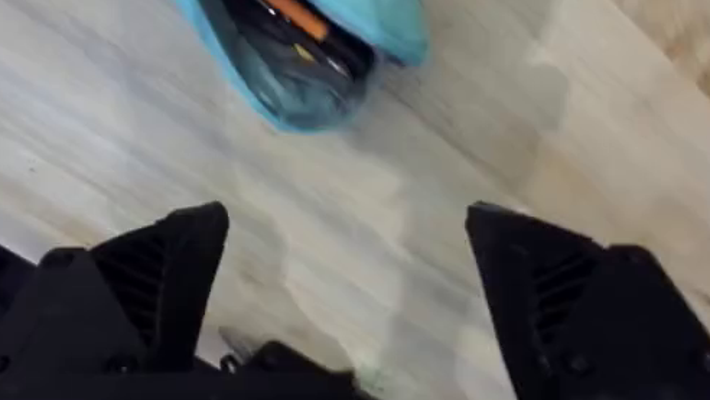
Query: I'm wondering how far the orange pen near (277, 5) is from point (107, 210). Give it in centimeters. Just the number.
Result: 23.7
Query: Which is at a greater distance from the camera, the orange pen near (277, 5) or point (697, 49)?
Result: point (697, 49)
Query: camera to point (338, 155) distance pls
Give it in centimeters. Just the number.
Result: 39.0
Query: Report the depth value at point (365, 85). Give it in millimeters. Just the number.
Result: 312
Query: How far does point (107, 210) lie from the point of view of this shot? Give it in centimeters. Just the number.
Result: 42.4
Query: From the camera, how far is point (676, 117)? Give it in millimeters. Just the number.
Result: 364
